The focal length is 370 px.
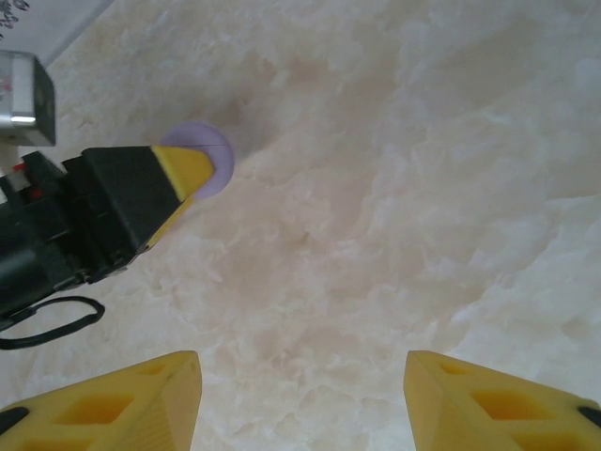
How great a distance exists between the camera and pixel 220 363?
0.967 feet

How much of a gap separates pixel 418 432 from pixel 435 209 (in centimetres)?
16.7

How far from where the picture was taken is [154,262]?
34.1 cm

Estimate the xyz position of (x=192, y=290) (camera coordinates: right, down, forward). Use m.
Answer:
(-0.092, 0.052, 0.315)

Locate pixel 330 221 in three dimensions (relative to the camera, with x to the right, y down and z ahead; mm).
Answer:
(21, -6, 263)

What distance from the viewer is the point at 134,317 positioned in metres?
0.34

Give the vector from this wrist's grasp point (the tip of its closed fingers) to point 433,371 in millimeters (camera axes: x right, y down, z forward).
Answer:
(27, -6, -16)

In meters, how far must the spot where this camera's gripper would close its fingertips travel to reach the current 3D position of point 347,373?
0.17

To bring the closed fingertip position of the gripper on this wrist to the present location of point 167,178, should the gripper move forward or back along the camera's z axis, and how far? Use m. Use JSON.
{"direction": "forward", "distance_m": 0.108}

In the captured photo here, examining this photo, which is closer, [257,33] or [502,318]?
[502,318]

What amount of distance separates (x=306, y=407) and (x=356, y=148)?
0.18 metres

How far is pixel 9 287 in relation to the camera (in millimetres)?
168

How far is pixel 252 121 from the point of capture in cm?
30.4

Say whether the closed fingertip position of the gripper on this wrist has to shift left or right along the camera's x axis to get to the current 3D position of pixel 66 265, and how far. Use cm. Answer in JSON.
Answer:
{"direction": "left", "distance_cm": 10.6}

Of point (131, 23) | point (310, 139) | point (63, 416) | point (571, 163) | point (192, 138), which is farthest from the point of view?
point (131, 23)

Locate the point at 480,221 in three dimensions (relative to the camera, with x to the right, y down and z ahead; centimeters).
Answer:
(10.6, -0.5, 21.7)

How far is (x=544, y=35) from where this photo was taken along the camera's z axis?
21.1 cm

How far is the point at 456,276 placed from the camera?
220mm

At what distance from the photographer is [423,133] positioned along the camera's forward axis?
23.8cm

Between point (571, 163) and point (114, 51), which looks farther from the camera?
point (114, 51)

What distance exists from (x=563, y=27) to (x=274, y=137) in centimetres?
19.4

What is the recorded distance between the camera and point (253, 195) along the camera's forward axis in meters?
0.30

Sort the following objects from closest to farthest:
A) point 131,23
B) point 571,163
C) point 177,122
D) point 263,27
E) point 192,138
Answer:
point 571,163, point 192,138, point 263,27, point 177,122, point 131,23

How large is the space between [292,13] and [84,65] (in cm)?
27.9

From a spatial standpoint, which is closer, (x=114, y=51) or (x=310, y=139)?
(x=310, y=139)

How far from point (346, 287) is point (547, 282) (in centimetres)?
11.6

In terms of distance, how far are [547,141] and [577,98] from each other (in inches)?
1.06
